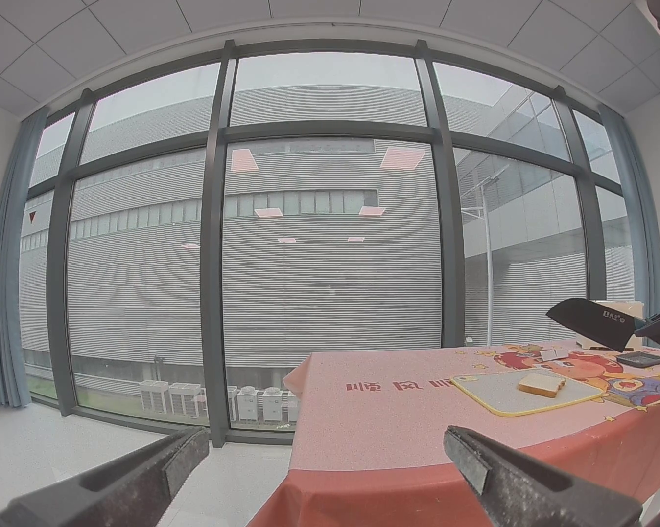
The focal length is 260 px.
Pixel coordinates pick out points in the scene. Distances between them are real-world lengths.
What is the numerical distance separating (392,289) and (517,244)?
38.87 inches

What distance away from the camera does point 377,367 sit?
0.573 meters

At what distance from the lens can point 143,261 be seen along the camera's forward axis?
1.505 meters

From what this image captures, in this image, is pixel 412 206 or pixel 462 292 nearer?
pixel 462 292

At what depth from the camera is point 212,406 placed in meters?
1.262

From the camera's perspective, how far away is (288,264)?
5.089ft

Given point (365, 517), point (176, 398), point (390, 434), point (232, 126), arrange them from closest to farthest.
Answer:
point (365, 517), point (390, 434), point (176, 398), point (232, 126)

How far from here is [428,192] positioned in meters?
1.639

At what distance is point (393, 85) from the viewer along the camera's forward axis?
1747 mm

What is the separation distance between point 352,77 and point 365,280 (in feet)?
5.027

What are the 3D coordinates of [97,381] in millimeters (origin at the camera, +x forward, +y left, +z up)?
(1366, 1803, -833)

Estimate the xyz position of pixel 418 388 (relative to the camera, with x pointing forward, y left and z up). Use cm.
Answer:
(42.3, -16.8, -22.7)

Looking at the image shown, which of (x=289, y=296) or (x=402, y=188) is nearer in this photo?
(x=289, y=296)

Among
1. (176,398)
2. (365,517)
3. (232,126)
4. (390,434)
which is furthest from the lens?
(232,126)

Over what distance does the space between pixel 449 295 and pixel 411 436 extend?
53.23 inches

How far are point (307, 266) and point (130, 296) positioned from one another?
4.120ft

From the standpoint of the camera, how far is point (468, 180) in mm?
1637

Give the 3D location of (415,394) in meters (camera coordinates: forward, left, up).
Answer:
(0.399, -0.154, -0.226)

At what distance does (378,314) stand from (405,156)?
1.073 metres

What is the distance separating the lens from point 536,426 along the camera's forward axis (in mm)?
239

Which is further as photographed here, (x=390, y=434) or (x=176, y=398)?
(x=176, y=398)

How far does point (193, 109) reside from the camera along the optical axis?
1642 mm

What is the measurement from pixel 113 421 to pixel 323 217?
2.150 metres
